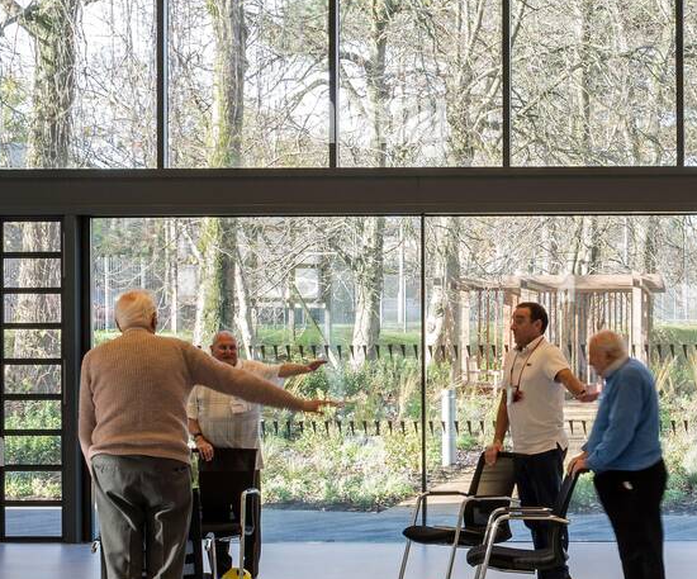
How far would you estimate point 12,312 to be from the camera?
469 inches

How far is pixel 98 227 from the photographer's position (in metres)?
11.9

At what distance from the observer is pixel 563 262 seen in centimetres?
1162

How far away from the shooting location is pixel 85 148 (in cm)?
1179

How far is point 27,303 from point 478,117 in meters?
3.37

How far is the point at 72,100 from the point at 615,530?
18.4 ft

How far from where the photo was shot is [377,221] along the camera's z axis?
38.4 feet

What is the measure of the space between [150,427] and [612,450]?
2.37 metres

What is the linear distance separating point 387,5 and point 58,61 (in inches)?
90.7

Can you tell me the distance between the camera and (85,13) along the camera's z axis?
38.7ft

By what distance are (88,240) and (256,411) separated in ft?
6.17

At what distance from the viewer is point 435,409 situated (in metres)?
11.6

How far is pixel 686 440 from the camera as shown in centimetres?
1157

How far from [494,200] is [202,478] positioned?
154 inches

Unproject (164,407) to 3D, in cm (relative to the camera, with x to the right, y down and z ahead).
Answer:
(-69, 44, 650)

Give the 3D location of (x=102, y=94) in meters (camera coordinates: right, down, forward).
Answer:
(-1.70, -1.35, 11.78)

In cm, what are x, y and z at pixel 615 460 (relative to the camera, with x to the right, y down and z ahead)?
(121, 78, 783)

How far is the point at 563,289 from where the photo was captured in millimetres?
11625
